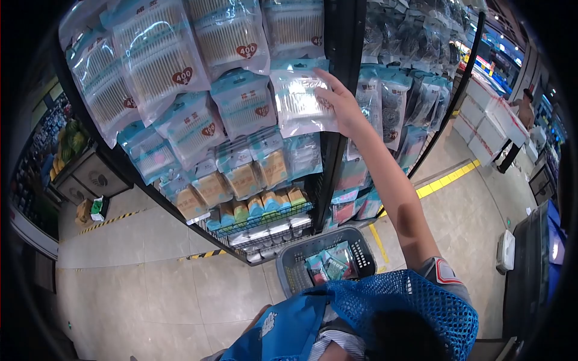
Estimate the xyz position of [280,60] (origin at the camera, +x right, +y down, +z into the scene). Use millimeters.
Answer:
(-17, -218, 264)

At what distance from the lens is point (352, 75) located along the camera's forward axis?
28.6cm

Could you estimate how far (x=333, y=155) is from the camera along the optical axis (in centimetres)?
48.1

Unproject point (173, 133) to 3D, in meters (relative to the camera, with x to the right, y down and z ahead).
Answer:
(-0.215, -0.098, 0.280)

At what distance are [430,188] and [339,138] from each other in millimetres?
1764

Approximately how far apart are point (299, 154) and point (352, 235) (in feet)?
2.420

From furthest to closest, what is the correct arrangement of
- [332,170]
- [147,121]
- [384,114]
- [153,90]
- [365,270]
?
[365,270], [332,170], [384,114], [147,121], [153,90]

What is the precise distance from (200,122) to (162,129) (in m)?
0.076

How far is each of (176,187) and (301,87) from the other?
38.3 cm

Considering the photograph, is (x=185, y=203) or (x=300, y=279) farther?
(x=300, y=279)

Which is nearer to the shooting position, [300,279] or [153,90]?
[153,90]

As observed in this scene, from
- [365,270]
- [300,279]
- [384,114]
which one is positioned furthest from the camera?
[300,279]

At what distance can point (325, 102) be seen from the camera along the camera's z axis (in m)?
0.286

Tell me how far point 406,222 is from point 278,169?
1.172 feet

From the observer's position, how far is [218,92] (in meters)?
0.294

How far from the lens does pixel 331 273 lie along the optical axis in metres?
1.072

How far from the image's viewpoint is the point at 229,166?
434 mm

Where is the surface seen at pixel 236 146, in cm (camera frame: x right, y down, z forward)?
(-13.5, -10.1, 44.2)

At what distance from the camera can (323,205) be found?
2.419ft

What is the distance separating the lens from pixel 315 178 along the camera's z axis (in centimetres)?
72.6

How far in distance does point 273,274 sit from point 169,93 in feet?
4.437

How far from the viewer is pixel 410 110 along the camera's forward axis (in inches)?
19.44

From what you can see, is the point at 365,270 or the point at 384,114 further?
the point at 365,270
